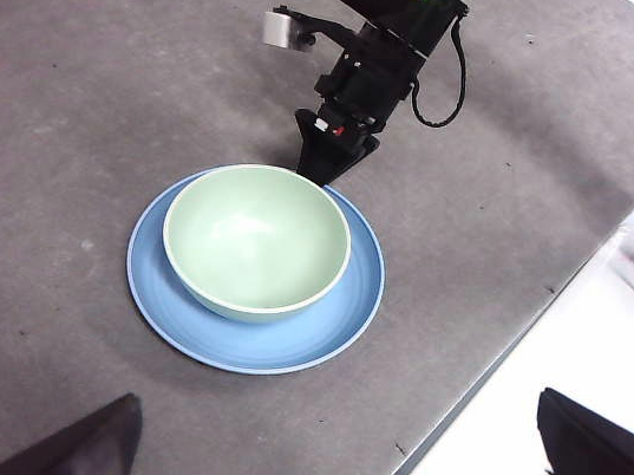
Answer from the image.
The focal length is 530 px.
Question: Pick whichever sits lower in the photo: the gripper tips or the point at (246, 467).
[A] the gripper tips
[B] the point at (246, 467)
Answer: B

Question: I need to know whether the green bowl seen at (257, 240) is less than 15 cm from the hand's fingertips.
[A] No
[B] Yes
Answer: A

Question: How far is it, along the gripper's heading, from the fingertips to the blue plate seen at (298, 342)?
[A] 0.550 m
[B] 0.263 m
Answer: B

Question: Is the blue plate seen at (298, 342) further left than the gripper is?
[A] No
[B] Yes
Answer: B

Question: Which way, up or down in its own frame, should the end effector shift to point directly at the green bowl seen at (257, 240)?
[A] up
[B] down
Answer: B

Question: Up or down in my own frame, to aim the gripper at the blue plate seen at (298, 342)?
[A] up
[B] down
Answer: B

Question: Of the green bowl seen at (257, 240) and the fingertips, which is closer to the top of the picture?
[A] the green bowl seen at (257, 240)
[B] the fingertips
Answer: A

